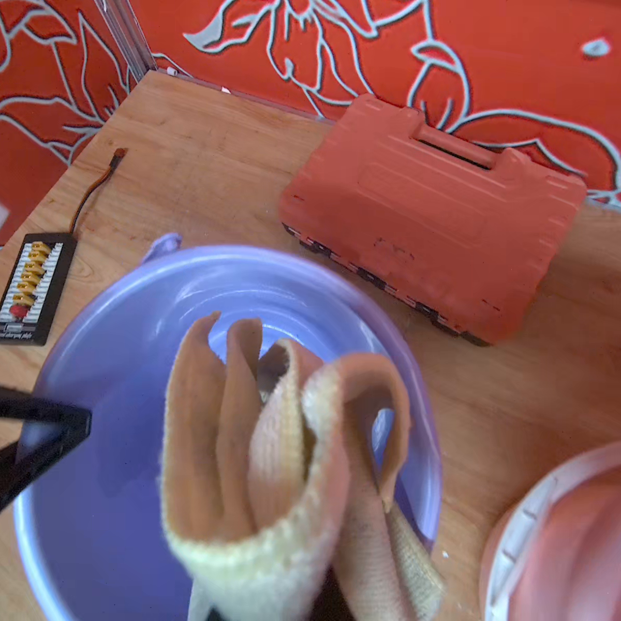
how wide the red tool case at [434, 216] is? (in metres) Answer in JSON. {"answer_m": 0.265}
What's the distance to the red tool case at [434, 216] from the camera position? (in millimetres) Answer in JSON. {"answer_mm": 360}
